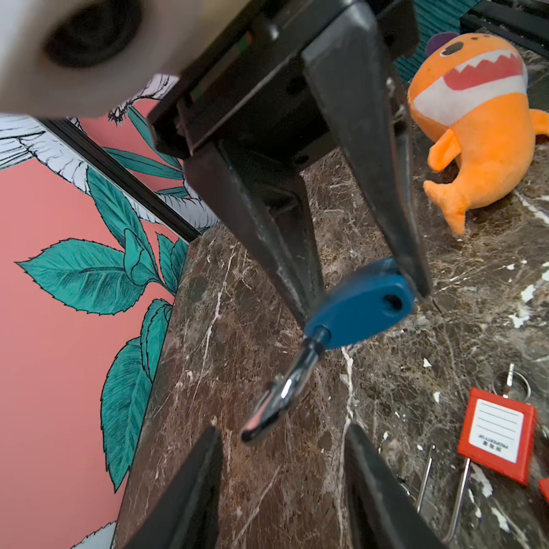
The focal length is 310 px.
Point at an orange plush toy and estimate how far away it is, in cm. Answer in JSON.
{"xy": [473, 113], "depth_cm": 31.6}
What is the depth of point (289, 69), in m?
0.09
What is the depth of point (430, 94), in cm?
34.6
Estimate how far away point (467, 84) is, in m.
0.32
